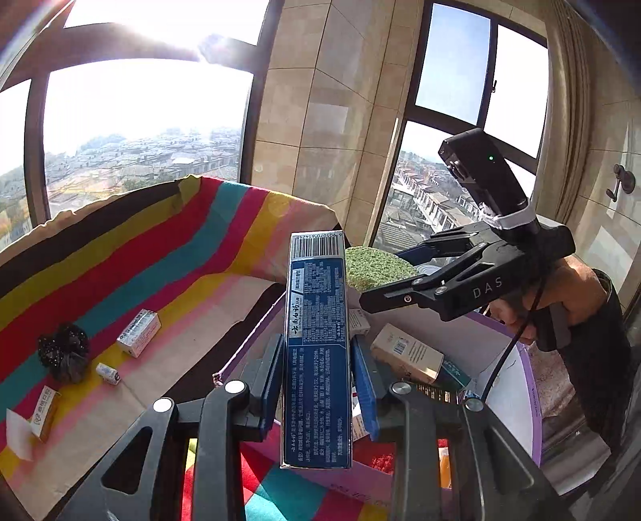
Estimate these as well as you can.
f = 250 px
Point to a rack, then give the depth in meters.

No rack in this image.

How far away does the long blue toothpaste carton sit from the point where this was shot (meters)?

0.104

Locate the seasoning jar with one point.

Not in frame.

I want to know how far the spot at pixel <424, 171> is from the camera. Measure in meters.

1.323

